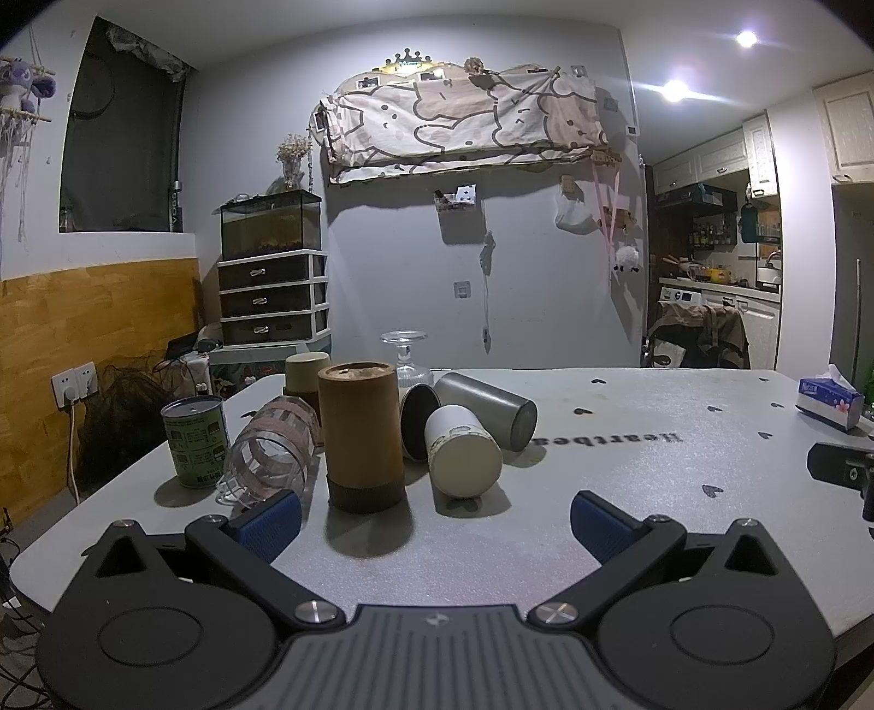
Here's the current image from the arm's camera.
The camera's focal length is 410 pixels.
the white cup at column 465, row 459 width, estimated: 6 centimetres
